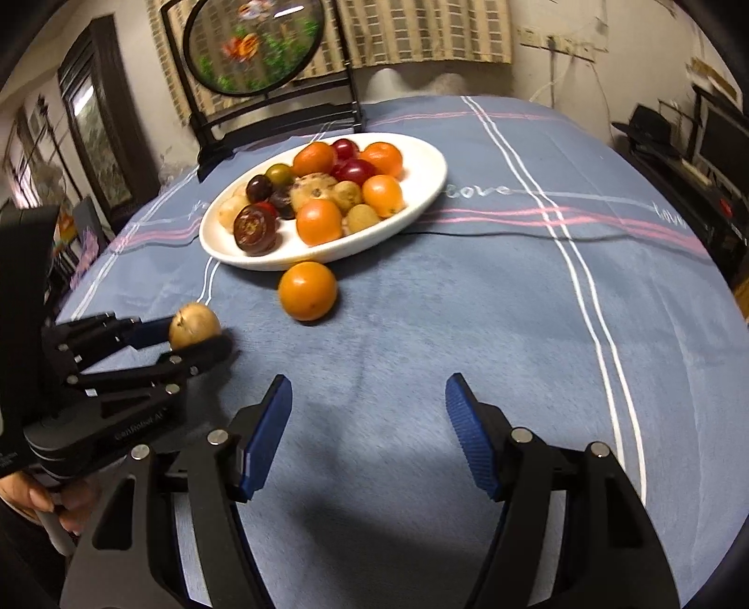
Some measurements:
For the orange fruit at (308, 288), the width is 3.8 centimetres.
